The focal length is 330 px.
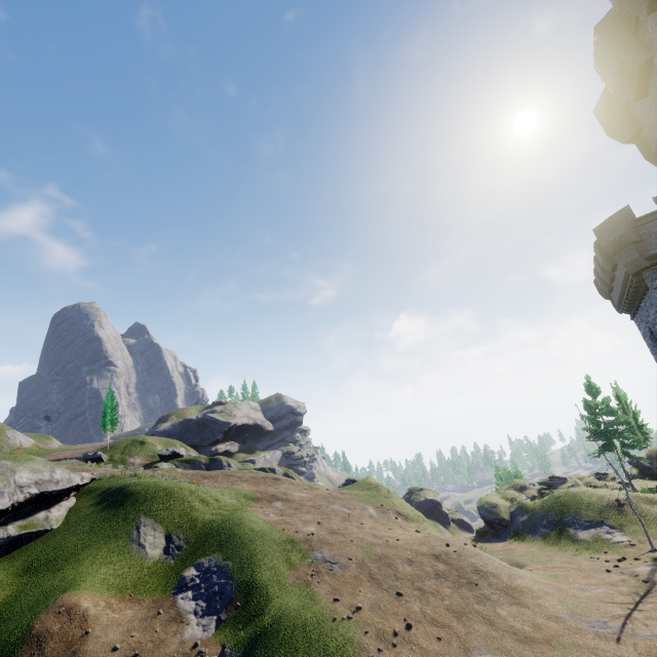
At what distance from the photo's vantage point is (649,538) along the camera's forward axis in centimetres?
1925

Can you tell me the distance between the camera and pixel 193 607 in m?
17.4

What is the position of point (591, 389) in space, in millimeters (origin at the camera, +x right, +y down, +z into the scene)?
(30885, 7164, 38531)

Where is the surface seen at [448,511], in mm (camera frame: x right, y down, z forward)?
(18010, 27594, 49469)

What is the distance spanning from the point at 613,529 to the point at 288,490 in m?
25.5

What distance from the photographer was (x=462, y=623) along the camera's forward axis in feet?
45.8

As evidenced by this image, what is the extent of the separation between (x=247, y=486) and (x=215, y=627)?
1828 cm

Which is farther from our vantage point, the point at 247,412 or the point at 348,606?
the point at 247,412

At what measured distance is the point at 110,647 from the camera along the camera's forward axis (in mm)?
14977

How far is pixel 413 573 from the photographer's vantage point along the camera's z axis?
17250 mm

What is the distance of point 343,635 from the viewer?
13531 millimetres

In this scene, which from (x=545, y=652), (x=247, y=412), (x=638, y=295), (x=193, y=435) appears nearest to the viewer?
(x=545, y=652)

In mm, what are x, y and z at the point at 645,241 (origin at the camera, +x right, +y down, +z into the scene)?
(16073, -4402, 16672)

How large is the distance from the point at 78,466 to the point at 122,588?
2997 centimetres

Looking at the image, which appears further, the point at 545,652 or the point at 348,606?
the point at 348,606

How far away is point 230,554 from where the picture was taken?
20484 millimetres

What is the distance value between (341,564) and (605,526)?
63.4ft

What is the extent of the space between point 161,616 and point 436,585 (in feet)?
46.7

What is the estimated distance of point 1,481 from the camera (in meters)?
23.0

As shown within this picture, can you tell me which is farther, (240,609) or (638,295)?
(638,295)

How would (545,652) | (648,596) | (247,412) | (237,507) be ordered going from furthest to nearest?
(247,412) → (237,507) → (648,596) → (545,652)

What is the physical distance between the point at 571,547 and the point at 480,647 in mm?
15938

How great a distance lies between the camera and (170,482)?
2811 cm
